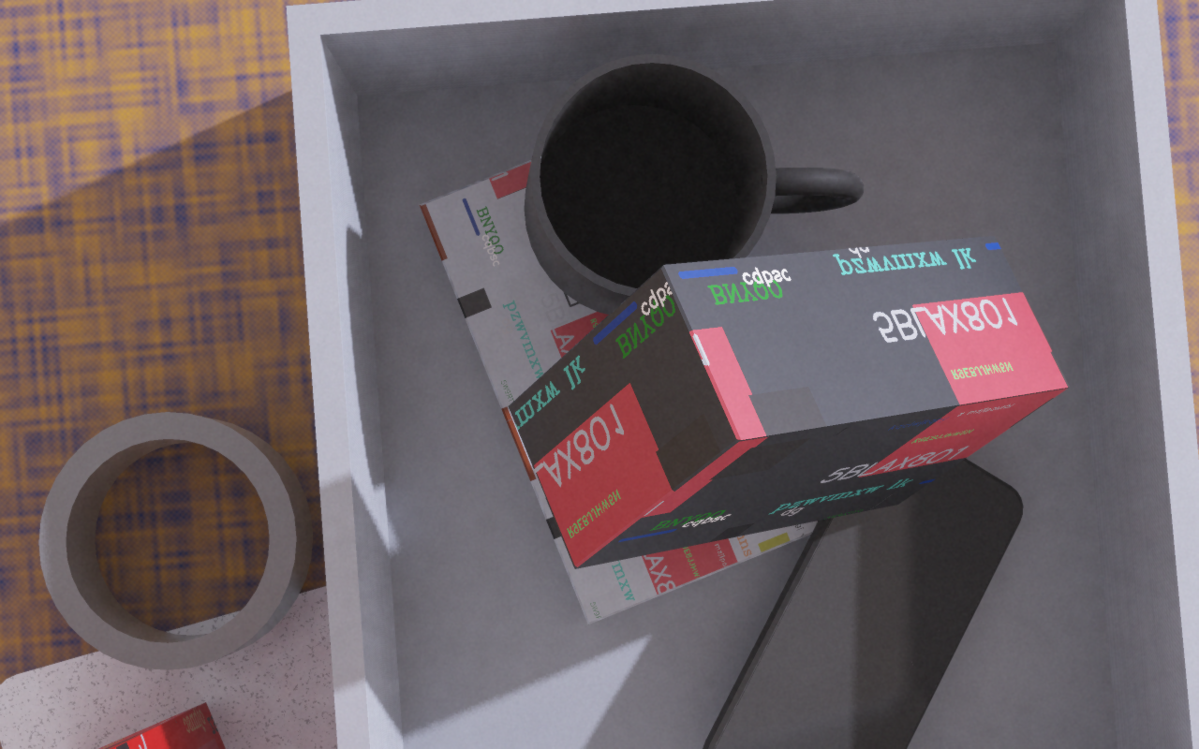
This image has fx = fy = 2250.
Question: Does the camera see the box located at (780, 393) at a greater distance than the surface at (1135, 680)?
Answer: No

Question: What's the z-distance of the mug located at (658, 178) from the camera?
Answer: 84.7cm

Question: how far between the mug located at (658, 178) and the surface at (1068, 374)
Answer: 18.3cm

